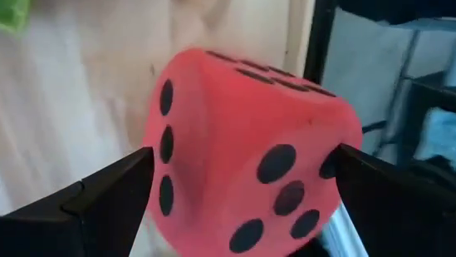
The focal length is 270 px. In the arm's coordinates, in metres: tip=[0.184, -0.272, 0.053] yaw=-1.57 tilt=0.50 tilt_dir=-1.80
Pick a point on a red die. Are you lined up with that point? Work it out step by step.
Red die: pixel (249, 157)
Spot straight below the gripper: (243, 156)
Offset right in the image ≈ -0.010 m (as if seen from straight overhead; perspective puts the point's pixel right of the landing spot)
Offset up in the image ≈ 0.014 m
Image right, in the arm's axes = (cos(yaw), sin(yaw)) = (cos(-1.57), sin(-1.57)) = (0.001, -1.000)
Image up, in the arm's axes = (-sin(yaw), cos(yaw)) = (1.000, 0.001)
Move = offset right * image right + offset up * image up = -0.010 * (0.001, -1.000) + 0.014 * (1.000, 0.001) = (0.014, 0.010) m
Goal = tip + move = (0.184, -0.272) + (0.014, 0.010) = (0.198, -0.262) m
Distance to move = sqrt(0.014^2 + 0.010^2) = 0.017 m
Lined up (within 0.02 m)? 0.017 < 0.02, so yes
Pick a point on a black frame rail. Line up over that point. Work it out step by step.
Black frame rail: pixel (321, 7)
Spot straight below the gripper: (243, 156)
Offset right in the image ≈ 0.098 m
Offset up in the image ≈ 0.047 m
Image right, in the arm's axes = (cos(yaw), sin(yaw)) = (cos(-1.57), sin(-1.57)) = (0.001, -1.000)
Image up, in the arm's axes = (-sin(yaw), cos(yaw)) = (1.000, 0.001)
Move = offset right * image right + offset up * image up = 0.098 * (0.001, -1.000) + 0.047 * (1.000, 0.001) = (0.047, -0.098) m
Goal = tip + move = (0.184, -0.272) + (0.047, -0.098) = (0.231, -0.370) m
Distance to move = sqrt(0.047^2 + (-0.098)^2) = 0.109 m
Lined up before moving (within 0.02 m)? 0.109 >= 0.02, so no
